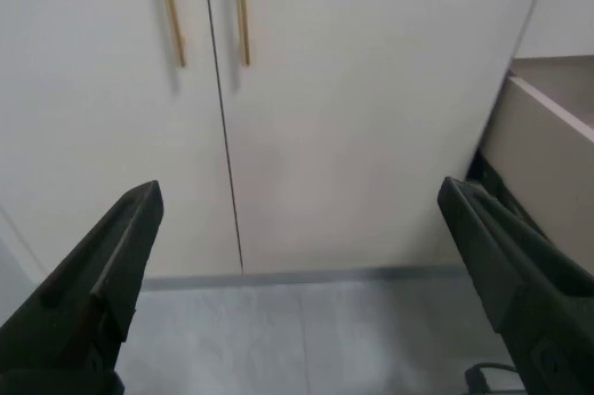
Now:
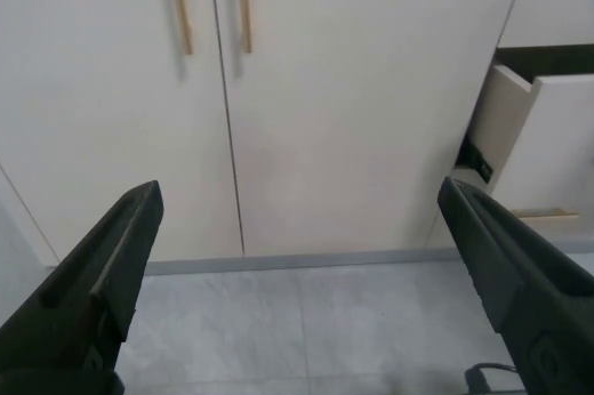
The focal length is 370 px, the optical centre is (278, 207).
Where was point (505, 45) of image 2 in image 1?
[523, 55]
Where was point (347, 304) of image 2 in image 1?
[351, 321]
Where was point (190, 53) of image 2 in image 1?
[183, 64]
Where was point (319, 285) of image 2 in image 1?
[321, 302]
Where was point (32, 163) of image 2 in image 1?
[17, 179]
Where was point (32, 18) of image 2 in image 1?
[12, 27]
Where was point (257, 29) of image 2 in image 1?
[256, 38]
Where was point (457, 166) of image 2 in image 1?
[469, 179]
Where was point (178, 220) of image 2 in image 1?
[173, 237]
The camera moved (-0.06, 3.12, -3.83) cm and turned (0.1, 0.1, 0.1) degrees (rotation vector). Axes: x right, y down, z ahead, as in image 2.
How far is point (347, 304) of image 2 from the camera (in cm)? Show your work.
Match in image 1: (351, 321)
Lens distortion: small
Corrected for the turn = (351, 321) rotated by (-0.1, -0.1, -0.1) degrees = (351, 322)
Shift in y = 322 − 304 = 18 px
Pixels from centre = 322 − 207 = 115 px
Depth = (focal length × move down − pixels from centre × move ahead) / shift = (370 × 3.12 − 115 × (-3.83)) / 18 = (1154.4 − (-440.45)) / 18 = 1594.85 / 18 = 88.6 cm
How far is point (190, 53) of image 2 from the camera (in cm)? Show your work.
Match in image 1: (183, 64)
Lens distortion: small
Corrected for the turn = (183, 64) rotated by (-0.1, -0.1, -0.1) degrees = (182, 65)
Shift in y = 65 − 53 = 12 px
Pixels from centre = 65 − 207 = -142 px
Depth = (focal length × move down − pixels from centre × move ahead) / shift = (370 × 3.12 − (-142) × (-3.83)) / 12 = (1154.4 − 543.86) / 12 = 610.54 / 12 = 50.9 cm
